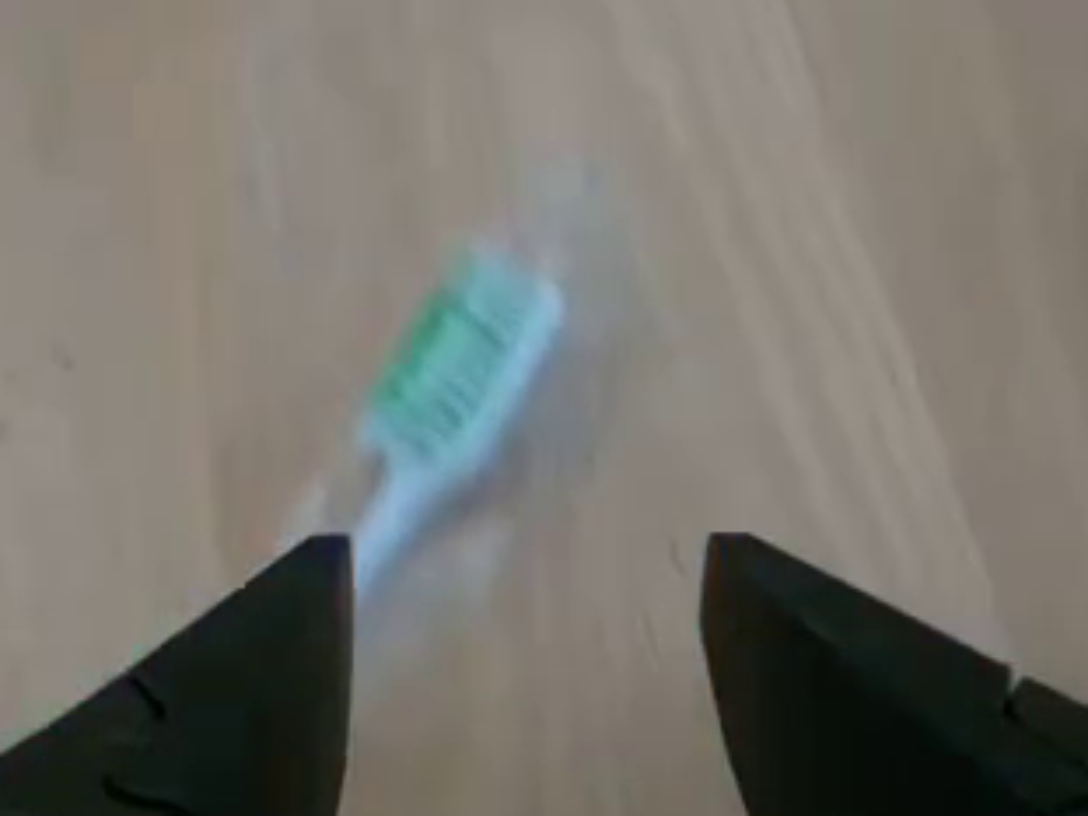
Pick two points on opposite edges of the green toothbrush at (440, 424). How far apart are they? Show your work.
Actual span ~ 1.8 cm
Edge pixels: (372, 391), (497, 453)
Span in the image = sqrt((497 - 372)**2 + (453 - 391)**2) = 140 px
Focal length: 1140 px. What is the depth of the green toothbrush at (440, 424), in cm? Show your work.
Distance from the camera = focal length * actual span / span in the image = 1140 * 1.8 / 140 = 14.7 cm
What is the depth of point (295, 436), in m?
0.154
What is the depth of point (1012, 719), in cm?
6.8
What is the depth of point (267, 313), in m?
0.162
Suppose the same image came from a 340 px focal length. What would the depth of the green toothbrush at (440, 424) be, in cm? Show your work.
Distance from the camera = focal length * actual span / span in the image = 340 * 1.8 / 140 = 4.4 cm
